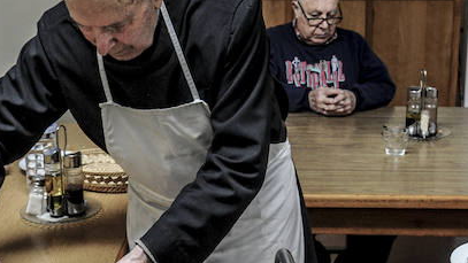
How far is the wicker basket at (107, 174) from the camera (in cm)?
239.6
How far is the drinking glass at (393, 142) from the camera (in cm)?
280.7
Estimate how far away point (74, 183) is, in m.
2.176
